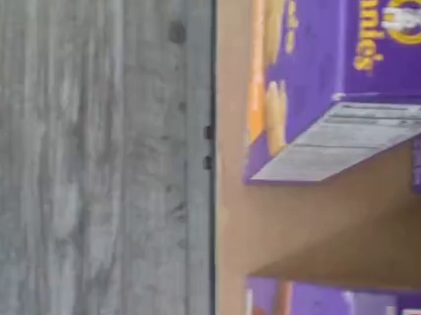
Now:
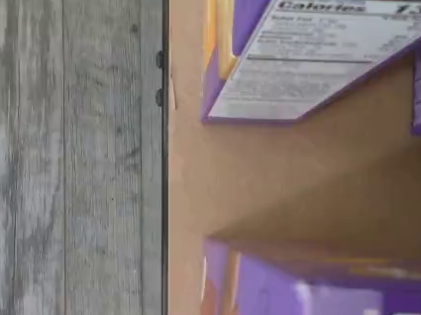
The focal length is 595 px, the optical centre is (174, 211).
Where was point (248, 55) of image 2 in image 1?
[294, 144]
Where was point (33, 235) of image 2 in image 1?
[96, 276]
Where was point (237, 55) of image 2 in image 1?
[288, 143]
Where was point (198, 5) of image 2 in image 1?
[239, 92]
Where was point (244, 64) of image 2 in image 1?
[290, 149]
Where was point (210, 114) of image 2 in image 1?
[253, 177]
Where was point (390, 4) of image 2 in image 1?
[394, 120]
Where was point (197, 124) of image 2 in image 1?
[240, 184]
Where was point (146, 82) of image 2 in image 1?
[191, 149]
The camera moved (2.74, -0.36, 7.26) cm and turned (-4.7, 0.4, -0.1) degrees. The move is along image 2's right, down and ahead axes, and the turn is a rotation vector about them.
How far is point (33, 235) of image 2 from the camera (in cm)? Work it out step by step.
In image 1: (96, 276)
Lens distortion: small
With the camera's turn undone = (96, 276) rotated by (4.7, -0.4, 0.1) degrees = (92, 227)
Shift in x = 92 - 33 = 59 px
Pixels from centre = 92 - 174 = -82 px
Depth = (focal length * move right - pixels from centre * move ahead) / shift = (595 * 2.74 - (-82) * 7.26) / 59 = (1630.3 - (-595.32)) / 59 = 2225.62 / 59 = 37.7 cm
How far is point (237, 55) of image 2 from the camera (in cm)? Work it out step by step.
In image 1: (288, 143)
Lens distortion: small
With the camera's turn undone = (288, 143) rotated by (4.7, -0.4, 0.1) degrees = (285, 93)
Shift in x = 285 - 237 = 48 px
Pixels from centre = 285 - 174 = 111 px
Depth = (focal length * move right - pixels from centre * move ahead) / shift = (595 * 2.74 - 111 * 7.26) / 48 = (1630.3 - 805.86) / 48 = 824.44 / 48 = 17.2 cm
